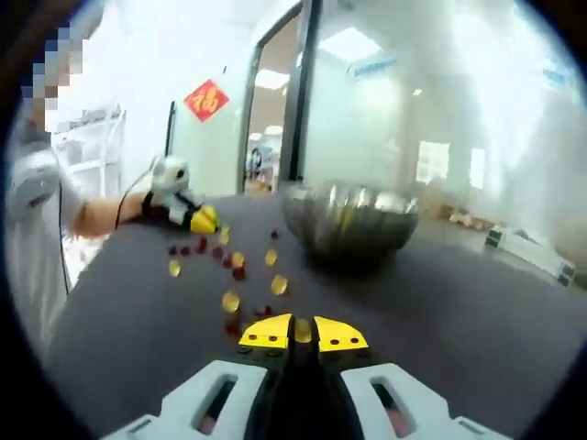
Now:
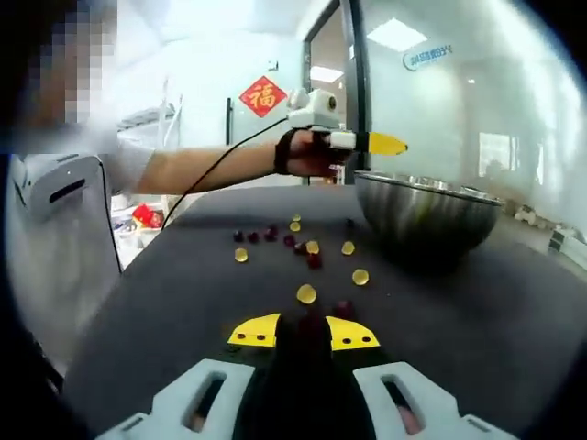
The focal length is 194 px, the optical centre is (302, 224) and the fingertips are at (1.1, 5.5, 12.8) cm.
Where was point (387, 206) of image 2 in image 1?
[303, 219]
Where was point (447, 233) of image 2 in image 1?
[364, 241]
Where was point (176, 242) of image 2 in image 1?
[116, 256]
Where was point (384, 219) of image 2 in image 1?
[302, 230]
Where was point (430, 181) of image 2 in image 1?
[350, 193]
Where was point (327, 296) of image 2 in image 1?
[249, 304]
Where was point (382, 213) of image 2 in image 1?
[299, 224]
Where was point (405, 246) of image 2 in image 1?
[324, 253]
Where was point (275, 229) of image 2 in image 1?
[205, 242]
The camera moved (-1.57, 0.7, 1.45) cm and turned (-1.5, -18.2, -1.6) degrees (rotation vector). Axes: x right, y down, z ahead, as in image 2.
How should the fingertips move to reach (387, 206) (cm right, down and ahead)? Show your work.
Same point in image 1: (303, 219)
Lens distortion: too large to triangulate
Depth ≈ 16.9 cm
Right of the camera ≈ 8.0 cm
Down from the camera ≈ -1.7 cm
From the fingertips = (right, down, depth) - fingertips = (8.0, -1.7, 16.9) - (1.1, 5.5, 12.8) = (6.9, -7.2, 4.1) cm
If I closed now, would that point be between the fingertips? no
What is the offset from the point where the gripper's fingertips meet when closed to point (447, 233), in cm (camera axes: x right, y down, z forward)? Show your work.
Same point in image 1: (364, 241)
Lens distortion: too large to triangulate
Depth ≈ 13.3 cm
Right of the camera ≈ 12.4 cm
Down from the camera ≈ 0.7 cm
From the fingertips = (right, down, depth) - fingertips = (12.4, 0.7, 13.3) - (1.1, 5.5, 12.8) = (11.3, -4.8, 0.5) cm
If I closed now, would that point be between the fingertips? no
